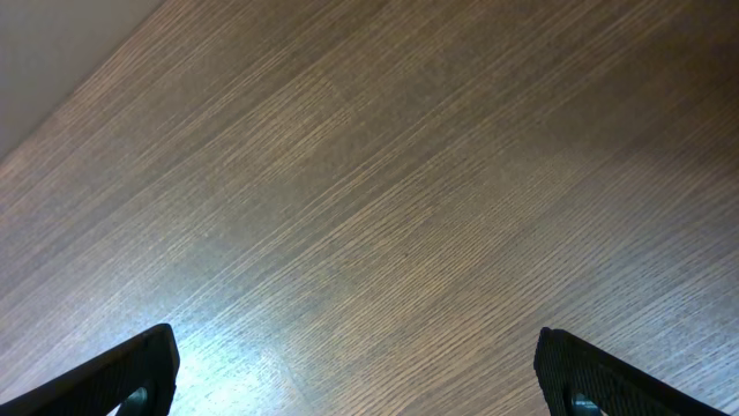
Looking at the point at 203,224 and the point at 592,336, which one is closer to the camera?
the point at 592,336

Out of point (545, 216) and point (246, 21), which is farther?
point (246, 21)

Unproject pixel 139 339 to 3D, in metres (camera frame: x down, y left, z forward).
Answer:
(0.028, 0.049, 0.080)

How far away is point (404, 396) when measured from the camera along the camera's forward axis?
28.0 centimetres

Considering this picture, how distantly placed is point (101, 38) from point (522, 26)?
1.124ft

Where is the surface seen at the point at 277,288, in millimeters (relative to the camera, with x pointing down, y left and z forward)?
(65, 70, 298)

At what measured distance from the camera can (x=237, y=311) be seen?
0.994 ft

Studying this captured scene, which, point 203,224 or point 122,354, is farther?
point 203,224

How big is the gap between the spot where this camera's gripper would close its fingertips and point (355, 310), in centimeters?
19.9

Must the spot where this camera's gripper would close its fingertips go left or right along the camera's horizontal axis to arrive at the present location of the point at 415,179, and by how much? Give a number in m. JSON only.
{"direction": "right", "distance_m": 0.037}

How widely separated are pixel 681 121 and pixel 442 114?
16.4cm

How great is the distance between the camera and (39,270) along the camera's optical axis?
33.4cm

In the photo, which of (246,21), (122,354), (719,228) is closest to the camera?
(122,354)

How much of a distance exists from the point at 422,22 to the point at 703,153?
0.220 metres

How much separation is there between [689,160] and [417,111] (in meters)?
0.192

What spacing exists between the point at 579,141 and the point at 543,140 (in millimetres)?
25

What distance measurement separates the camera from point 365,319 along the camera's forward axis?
0.941 ft

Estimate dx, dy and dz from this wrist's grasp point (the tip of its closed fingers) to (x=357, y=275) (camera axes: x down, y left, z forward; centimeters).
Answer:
(1.8, 0.7, 19.4)

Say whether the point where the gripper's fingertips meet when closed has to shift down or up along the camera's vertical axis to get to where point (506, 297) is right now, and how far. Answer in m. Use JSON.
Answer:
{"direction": "down", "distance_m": 0.031}

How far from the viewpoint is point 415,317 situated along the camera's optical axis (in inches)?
11.08

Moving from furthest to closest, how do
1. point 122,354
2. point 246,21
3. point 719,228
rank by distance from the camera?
point 246,21 > point 719,228 > point 122,354

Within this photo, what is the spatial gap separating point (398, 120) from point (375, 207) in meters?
0.069

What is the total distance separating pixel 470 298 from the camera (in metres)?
0.276

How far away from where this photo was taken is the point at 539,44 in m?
0.275

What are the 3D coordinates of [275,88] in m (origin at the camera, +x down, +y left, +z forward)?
(-0.097, 0.074, 0.305)

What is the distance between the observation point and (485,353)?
0.273 metres

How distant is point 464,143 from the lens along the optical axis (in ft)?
0.921
